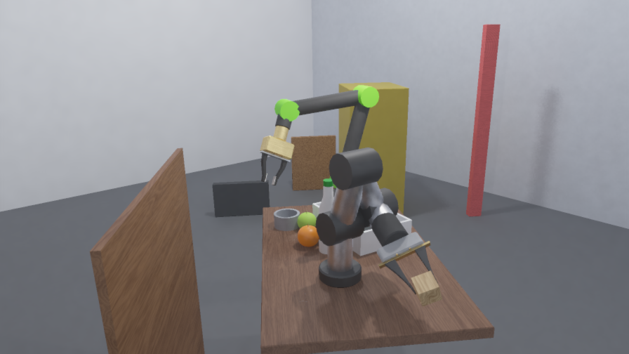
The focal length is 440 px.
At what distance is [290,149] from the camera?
5.252 feet

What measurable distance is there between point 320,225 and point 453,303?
38.6 cm

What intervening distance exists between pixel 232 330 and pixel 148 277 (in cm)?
124.4

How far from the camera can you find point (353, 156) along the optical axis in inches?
40.64

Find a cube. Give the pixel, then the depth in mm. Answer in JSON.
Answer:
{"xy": [427, 288], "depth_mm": 922}

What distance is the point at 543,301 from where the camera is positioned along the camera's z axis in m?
2.460

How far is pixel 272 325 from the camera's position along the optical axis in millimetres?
1014

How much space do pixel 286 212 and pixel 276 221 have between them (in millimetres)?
75

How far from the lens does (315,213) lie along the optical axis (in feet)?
5.113

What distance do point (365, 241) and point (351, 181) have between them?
373mm

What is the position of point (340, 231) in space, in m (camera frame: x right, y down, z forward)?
(0.065, 0.139, 1.116)

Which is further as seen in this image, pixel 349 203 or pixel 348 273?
pixel 348 273

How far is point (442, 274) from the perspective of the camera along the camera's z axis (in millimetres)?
1224

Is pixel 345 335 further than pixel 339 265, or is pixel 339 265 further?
pixel 339 265

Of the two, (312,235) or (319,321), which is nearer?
(319,321)

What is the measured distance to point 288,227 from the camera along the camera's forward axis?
152.3cm

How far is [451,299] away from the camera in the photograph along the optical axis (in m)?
1.104

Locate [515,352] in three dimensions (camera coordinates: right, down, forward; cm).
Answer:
(95.0, 82.7, 206.6)
